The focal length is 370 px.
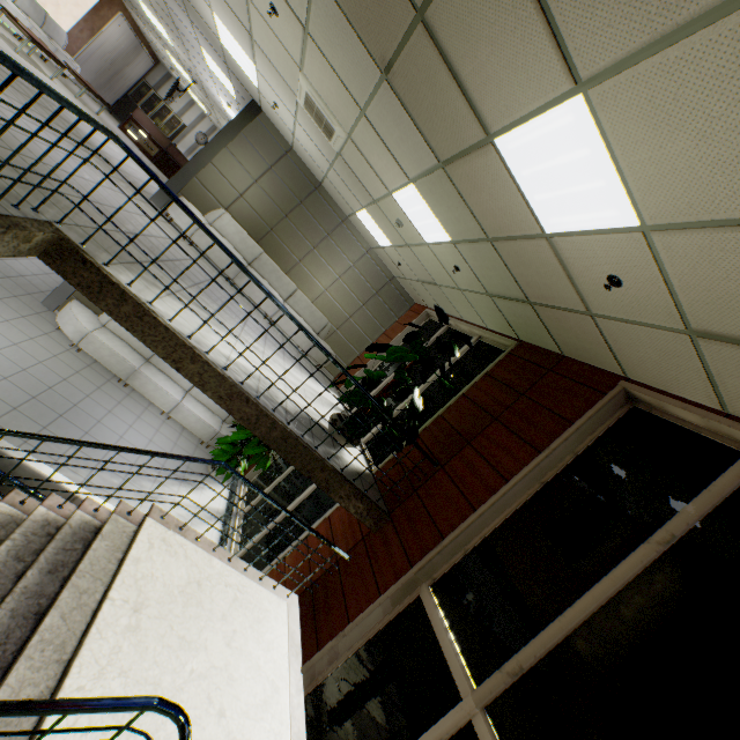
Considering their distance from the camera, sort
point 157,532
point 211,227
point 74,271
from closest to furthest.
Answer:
1. point 74,271
2. point 157,532
3. point 211,227

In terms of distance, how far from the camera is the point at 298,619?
4.93m

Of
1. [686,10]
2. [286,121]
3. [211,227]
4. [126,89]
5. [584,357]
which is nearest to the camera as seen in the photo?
[686,10]

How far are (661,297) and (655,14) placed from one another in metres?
1.87

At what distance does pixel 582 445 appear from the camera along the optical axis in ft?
13.7

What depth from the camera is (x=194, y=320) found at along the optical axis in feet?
15.2

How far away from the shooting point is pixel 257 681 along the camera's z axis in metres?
3.75

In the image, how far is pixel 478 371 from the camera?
6551 mm

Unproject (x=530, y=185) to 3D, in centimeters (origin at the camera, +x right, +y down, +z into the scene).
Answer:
(135, -156, 312)

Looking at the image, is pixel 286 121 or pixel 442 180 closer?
pixel 442 180

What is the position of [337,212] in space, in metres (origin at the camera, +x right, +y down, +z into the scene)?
(-0.85, -4.06, 9.51)

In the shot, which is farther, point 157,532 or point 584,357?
point 584,357

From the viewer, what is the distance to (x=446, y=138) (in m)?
3.58

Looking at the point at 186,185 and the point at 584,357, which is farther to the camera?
the point at 186,185

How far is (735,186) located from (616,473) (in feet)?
9.04

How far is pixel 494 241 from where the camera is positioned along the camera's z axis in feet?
14.2

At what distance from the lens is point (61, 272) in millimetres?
3436

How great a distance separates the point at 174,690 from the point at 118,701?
1.49 meters

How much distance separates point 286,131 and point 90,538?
27.3 feet

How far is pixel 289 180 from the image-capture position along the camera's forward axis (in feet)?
29.7

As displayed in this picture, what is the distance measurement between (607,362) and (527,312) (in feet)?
3.89

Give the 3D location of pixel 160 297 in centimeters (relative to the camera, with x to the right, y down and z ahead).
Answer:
(-240, -83, 423)

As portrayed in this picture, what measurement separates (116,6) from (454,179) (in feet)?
56.0
